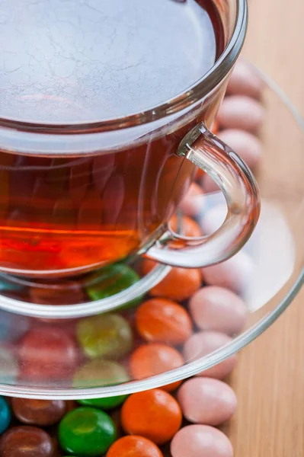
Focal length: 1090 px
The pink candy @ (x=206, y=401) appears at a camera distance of 25.7 centimetres.
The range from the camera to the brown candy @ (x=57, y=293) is 26.9 centimetres.
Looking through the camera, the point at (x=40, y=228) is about 23.8 centimetres away.
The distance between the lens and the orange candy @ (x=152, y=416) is 25.4 centimetres.
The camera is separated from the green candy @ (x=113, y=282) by 27.2 centimetres.
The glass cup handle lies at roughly 23.7 centimetres from the camera.
